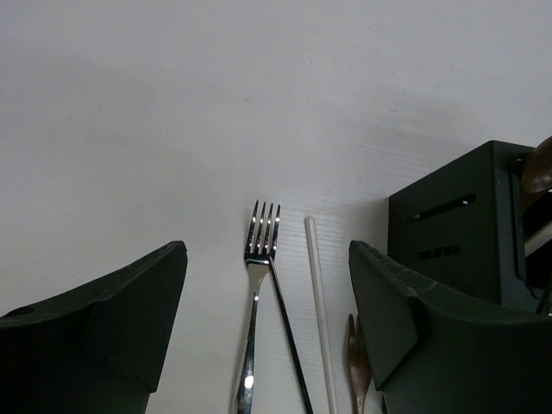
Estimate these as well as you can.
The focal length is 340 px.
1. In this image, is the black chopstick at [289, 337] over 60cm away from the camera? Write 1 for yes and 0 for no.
0
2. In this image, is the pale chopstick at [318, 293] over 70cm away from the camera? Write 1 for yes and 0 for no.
0
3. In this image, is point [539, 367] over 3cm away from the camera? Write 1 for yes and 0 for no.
1
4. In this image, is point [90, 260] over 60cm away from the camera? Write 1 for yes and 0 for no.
0
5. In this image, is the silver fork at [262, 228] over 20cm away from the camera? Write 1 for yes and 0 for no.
1
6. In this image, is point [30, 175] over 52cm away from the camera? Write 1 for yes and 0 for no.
0
